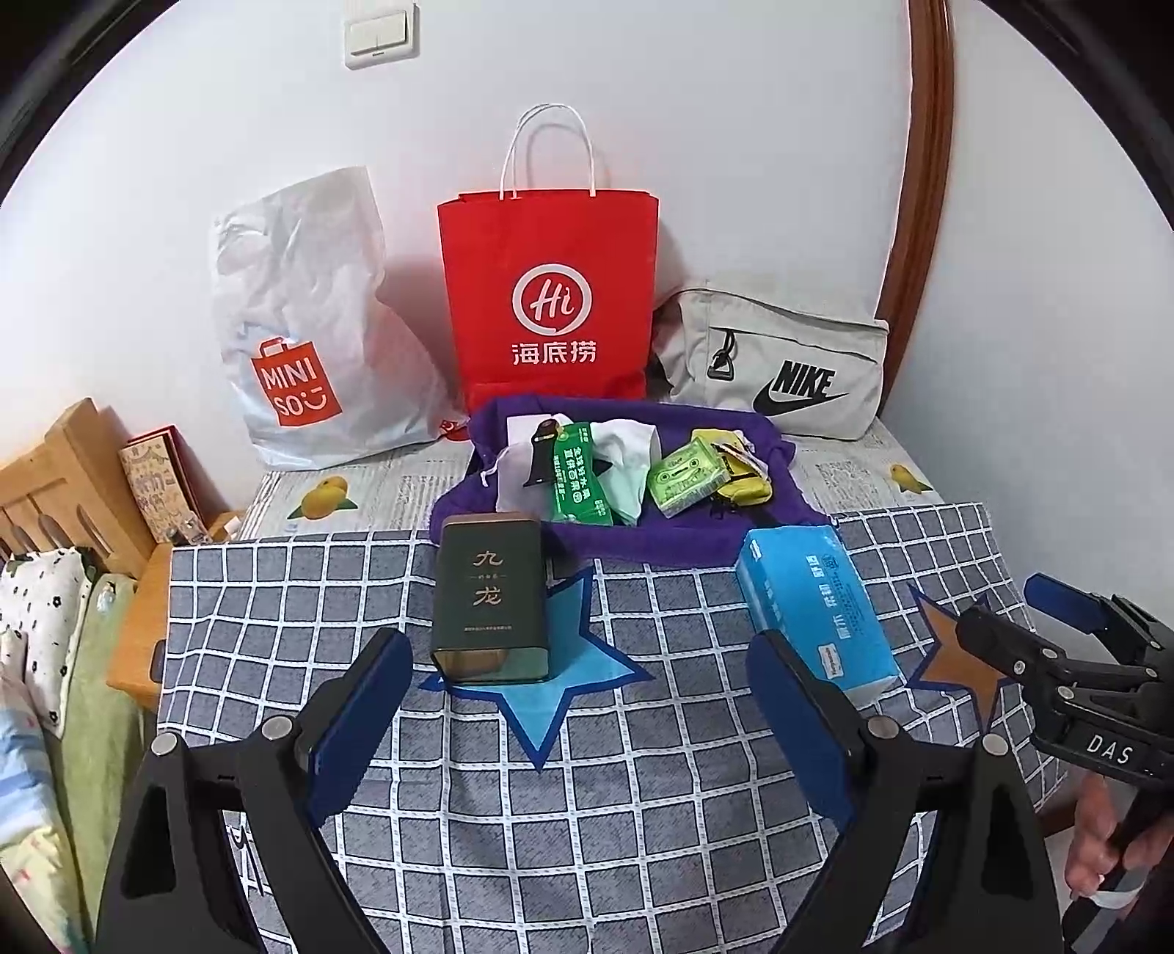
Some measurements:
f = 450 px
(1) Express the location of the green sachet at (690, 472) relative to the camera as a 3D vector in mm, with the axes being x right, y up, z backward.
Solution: [107, 36, -422]
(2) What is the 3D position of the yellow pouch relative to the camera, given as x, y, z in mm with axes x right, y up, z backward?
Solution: [164, 21, -415]
